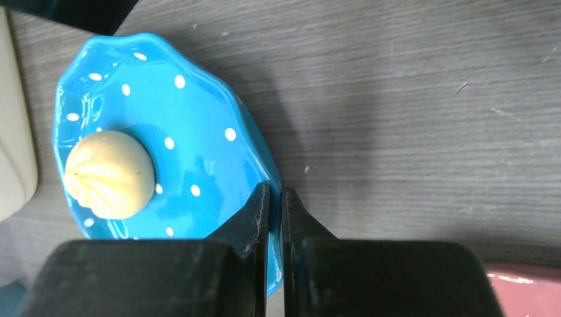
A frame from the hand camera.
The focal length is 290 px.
What's the spatial distance between the counter located at (409, 99) and point (213, 218)?
=> 133 mm.
Would point (540, 208) be more than 300 mm from the camera in this shot? Return a boolean.
=> False
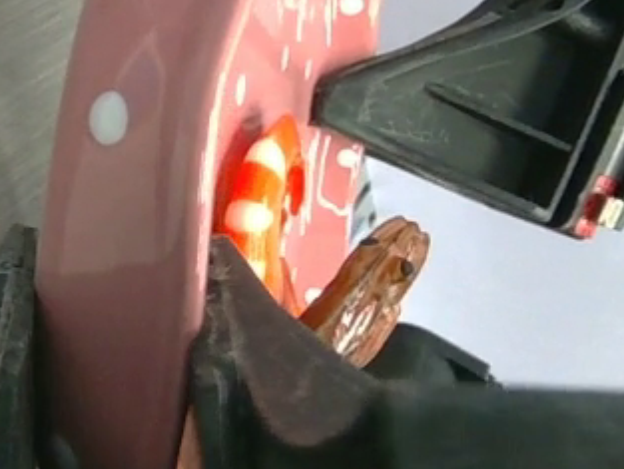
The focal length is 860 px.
What's the spatial distance between point (242, 398) and the plate located at (194, 20)?
=> 48 mm.
Would the plate located at (194, 20) be more than 66 mm from the camera in this shot? Return a boolean.
=> True
